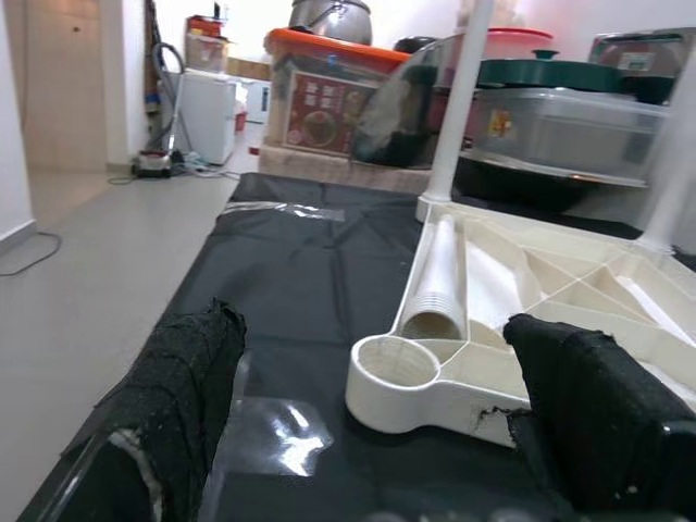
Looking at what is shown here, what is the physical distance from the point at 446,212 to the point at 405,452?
46.8cm

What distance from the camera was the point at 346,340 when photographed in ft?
1.197

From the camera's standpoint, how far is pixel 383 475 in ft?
0.797

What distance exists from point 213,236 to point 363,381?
0.328 metres

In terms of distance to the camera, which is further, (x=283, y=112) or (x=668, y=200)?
(x=283, y=112)

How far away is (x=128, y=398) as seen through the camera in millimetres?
63

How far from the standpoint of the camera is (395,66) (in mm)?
1147

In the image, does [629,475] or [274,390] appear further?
[274,390]

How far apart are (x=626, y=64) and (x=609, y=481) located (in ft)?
3.782

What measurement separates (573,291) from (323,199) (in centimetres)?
43.6

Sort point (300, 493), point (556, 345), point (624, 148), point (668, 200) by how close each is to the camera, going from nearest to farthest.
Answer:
point (556, 345)
point (300, 493)
point (668, 200)
point (624, 148)

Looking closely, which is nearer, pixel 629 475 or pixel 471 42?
pixel 629 475

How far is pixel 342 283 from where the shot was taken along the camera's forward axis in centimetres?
46.7

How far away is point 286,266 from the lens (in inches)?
18.94

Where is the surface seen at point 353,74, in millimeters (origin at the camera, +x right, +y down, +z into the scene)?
(6, -482, 1140)

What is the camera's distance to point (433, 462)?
257mm

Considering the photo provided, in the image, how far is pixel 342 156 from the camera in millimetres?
1204

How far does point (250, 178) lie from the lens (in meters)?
0.822

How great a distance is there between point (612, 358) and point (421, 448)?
0.706ft

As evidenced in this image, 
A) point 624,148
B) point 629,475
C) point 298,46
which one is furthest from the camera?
point 298,46

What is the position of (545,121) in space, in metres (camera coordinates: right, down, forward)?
(0.372, -0.268, 0.845)

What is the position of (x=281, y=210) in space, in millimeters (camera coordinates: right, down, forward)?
(-105, -75, 661)

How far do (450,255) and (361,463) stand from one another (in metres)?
0.280
